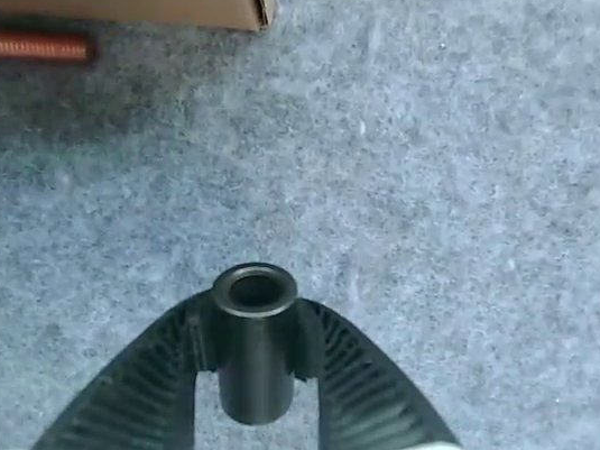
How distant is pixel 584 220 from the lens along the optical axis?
0.160 m

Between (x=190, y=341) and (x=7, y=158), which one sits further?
(x=7, y=158)

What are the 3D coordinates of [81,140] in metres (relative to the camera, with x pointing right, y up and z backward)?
(-0.070, 0.027, -0.162)

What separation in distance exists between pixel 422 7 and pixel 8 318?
0.165m

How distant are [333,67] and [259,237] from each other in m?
0.059

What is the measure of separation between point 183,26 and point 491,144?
0.104 metres

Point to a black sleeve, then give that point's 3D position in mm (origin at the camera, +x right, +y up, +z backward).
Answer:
(255,352), at (-10, -28, -113)

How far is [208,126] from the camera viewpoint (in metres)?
0.161

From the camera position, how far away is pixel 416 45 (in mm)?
159

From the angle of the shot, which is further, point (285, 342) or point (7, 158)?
point (7, 158)

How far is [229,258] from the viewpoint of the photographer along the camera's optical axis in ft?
0.535

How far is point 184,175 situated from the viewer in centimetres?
16.2

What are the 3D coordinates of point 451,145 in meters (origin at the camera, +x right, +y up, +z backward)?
(0.048, 0.025, -0.160)

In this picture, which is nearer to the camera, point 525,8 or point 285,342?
point 285,342

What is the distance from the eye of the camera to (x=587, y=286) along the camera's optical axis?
0.531ft

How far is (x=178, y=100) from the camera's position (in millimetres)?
161

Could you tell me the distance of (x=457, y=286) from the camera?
6.40 inches

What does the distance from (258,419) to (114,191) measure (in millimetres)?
85
